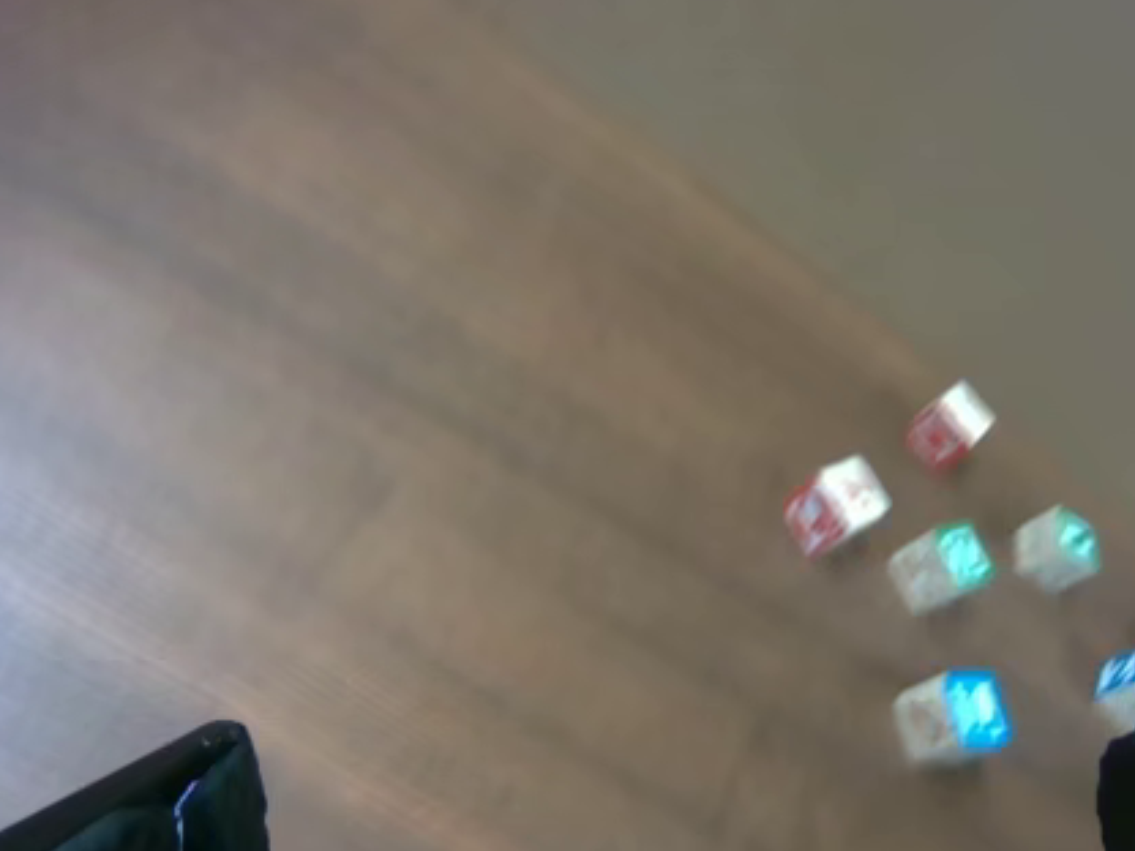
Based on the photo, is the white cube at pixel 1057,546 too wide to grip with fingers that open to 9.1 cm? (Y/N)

N

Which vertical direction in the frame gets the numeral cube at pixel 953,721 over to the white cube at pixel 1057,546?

up

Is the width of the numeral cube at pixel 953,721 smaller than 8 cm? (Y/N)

Y

